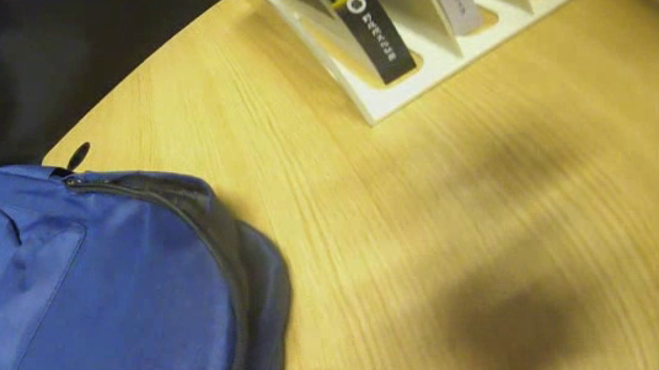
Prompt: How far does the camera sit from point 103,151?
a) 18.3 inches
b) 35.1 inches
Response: a) 18.3 inches

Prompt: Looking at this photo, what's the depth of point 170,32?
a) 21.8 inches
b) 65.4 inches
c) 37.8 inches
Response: a) 21.8 inches

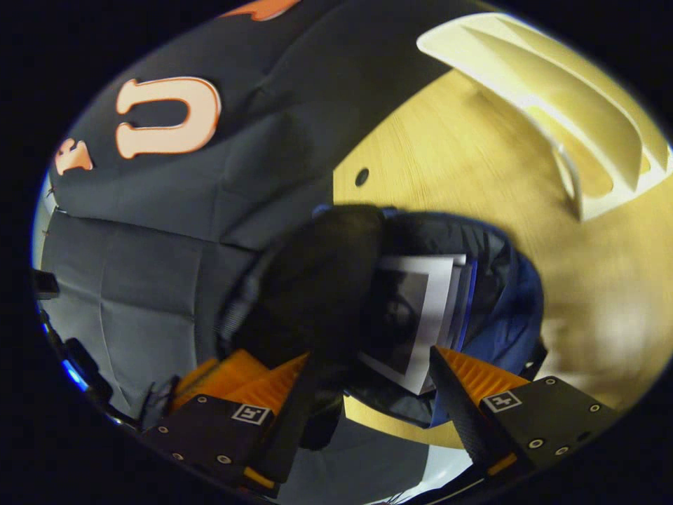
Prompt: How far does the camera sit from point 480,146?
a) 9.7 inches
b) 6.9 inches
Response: a) 9.7 inches

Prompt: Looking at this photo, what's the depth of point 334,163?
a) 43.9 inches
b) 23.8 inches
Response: b) 23.8 inches

